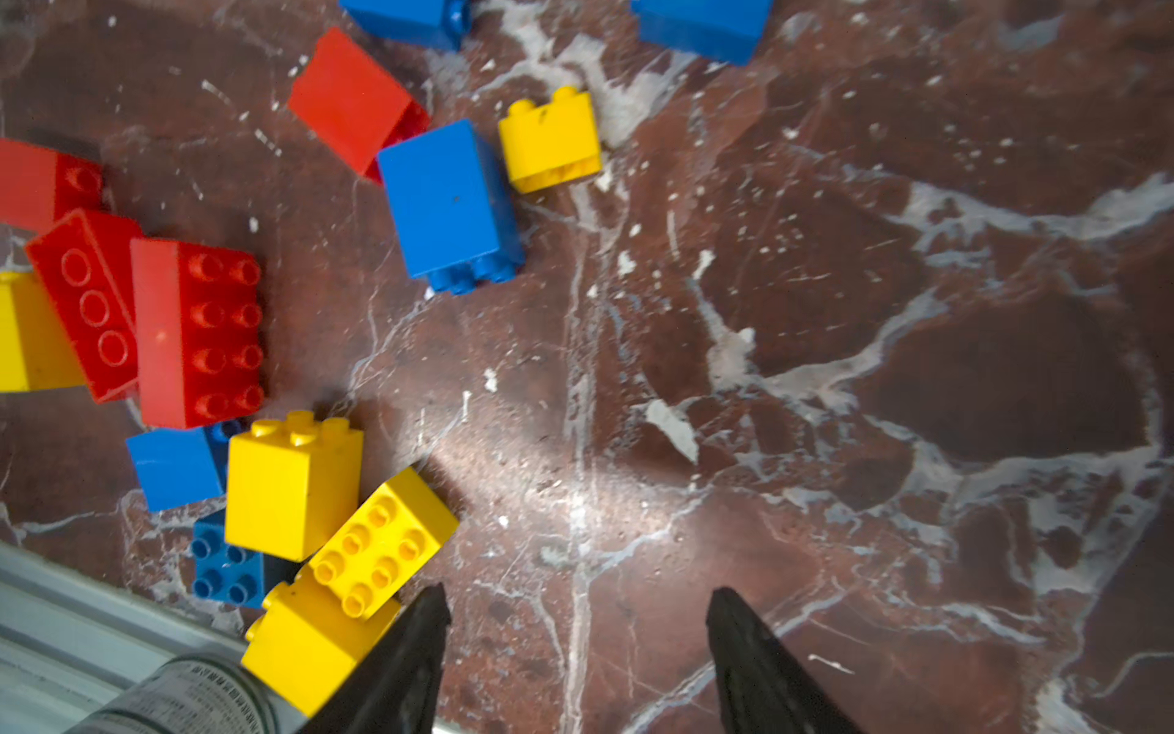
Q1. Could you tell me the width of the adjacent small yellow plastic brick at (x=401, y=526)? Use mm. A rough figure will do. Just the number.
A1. 31

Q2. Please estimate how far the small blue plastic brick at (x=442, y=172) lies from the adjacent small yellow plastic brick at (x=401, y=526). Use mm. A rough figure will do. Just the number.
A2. 120

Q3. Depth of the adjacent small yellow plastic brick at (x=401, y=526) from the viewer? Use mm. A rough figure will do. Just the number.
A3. 158

